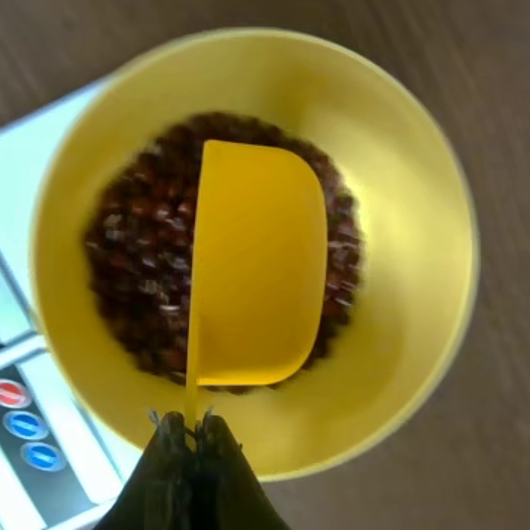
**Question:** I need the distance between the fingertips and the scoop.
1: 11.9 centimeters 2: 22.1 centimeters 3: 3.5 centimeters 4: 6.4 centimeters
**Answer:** 3: 3.5 centimeters

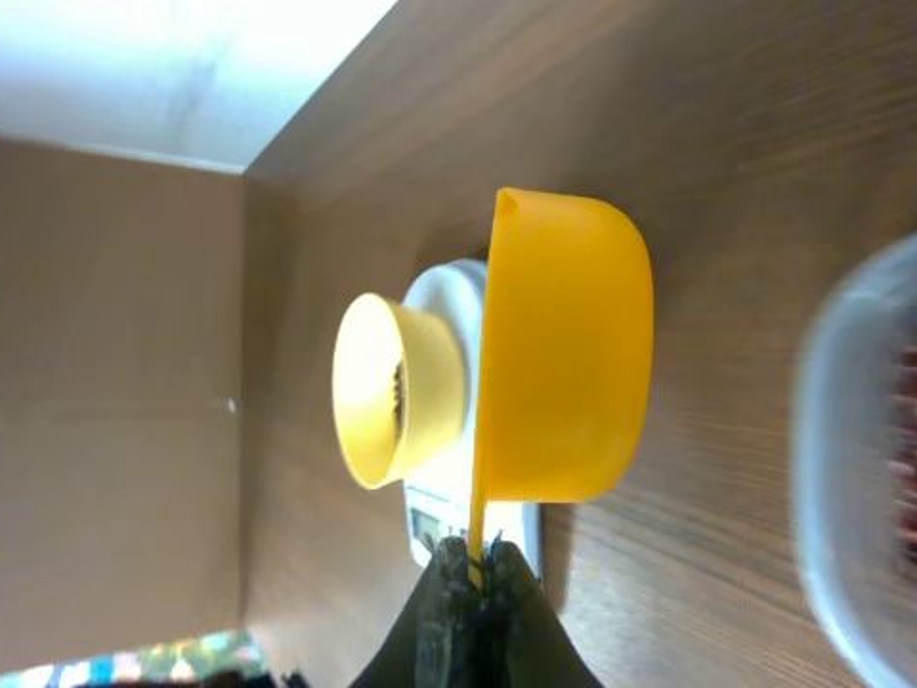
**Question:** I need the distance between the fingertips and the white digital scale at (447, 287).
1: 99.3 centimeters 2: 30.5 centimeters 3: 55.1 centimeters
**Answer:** 2: 30.5 centimeters

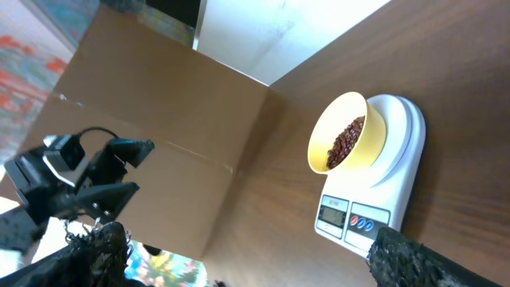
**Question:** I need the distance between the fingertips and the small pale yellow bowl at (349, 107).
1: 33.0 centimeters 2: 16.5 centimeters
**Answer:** 1: 33.0 centimeters

